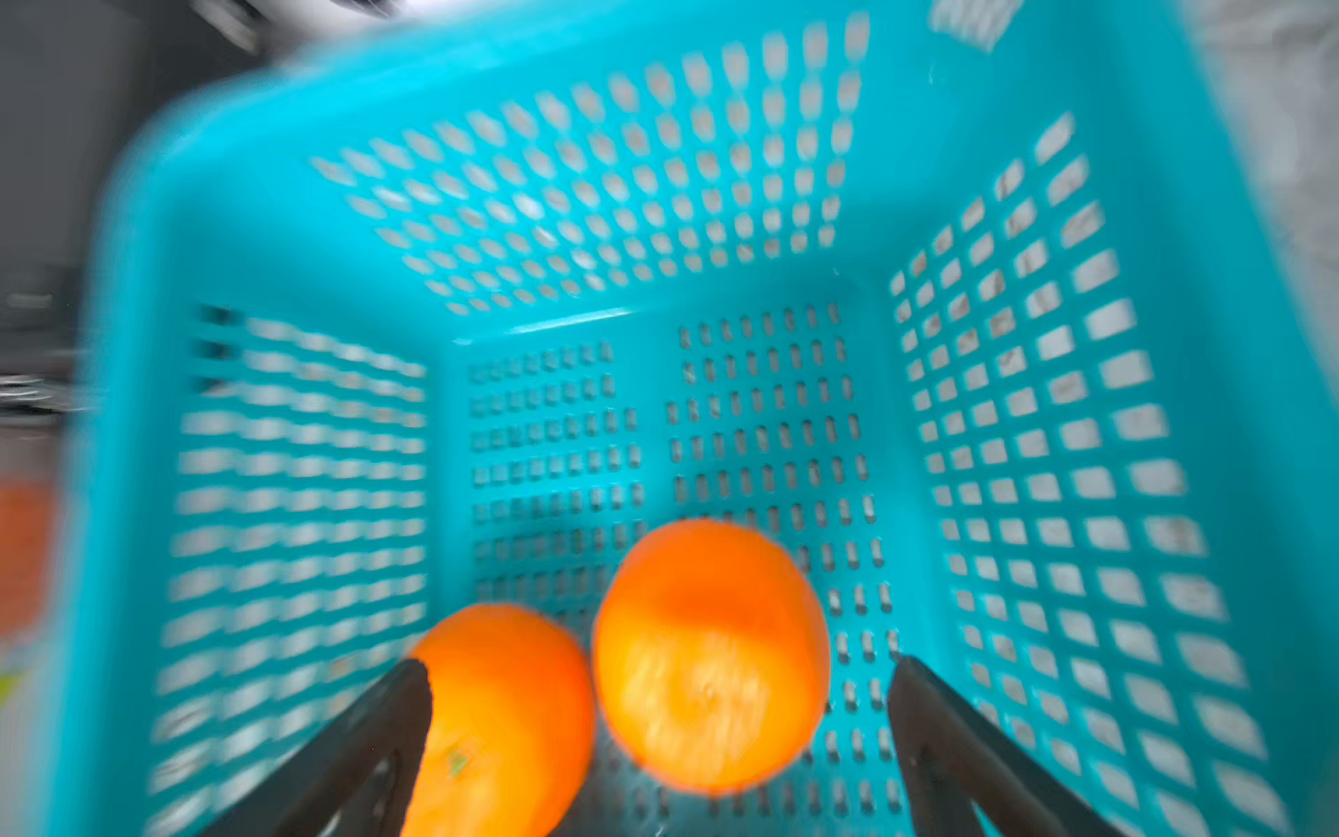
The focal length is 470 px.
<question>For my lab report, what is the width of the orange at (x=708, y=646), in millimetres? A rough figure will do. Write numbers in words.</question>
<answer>Sixty-eight millimetres</answer>
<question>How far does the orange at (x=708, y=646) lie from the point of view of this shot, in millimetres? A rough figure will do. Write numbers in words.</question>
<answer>One hundred twenty-six millimetres</answer>
